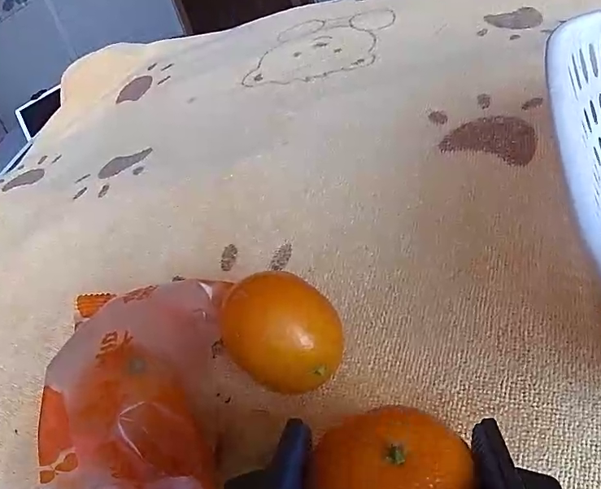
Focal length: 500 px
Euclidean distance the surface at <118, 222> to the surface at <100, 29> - 3.530 m.
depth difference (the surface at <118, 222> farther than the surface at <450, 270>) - 0.098 m.
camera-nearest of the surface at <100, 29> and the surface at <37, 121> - The surface at <37, 121>.
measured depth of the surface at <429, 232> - 0.192 m.
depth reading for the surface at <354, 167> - 0.237 m.
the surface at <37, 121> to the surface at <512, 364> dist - 1.480 m.
